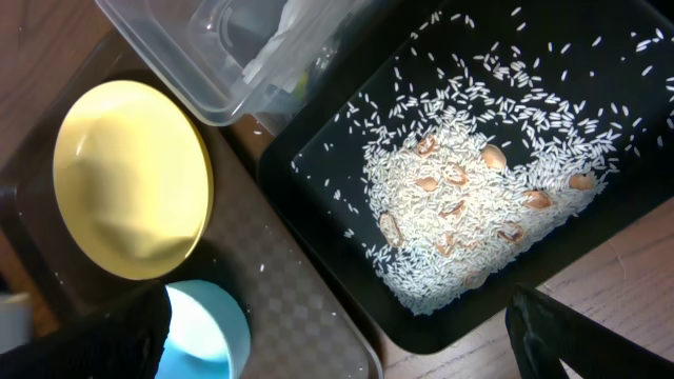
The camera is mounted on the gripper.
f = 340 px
**Question:** Where does the black tray located at x=639, y=190 sit laterally compared with the fingertips?
[A] 0.191 meters to the left
[B] 0.191 meters to the right
**Answer:** B

**Question:** How far in the gripper's pointing direction does the black tray located at x=639, y=190 lie beyond the fingertips?
[A] 0.122 meters
[B] 0.256 meters
**Answer:** A

